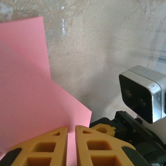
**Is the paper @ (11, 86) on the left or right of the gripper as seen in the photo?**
For the paper @ (11, 86), it's left.

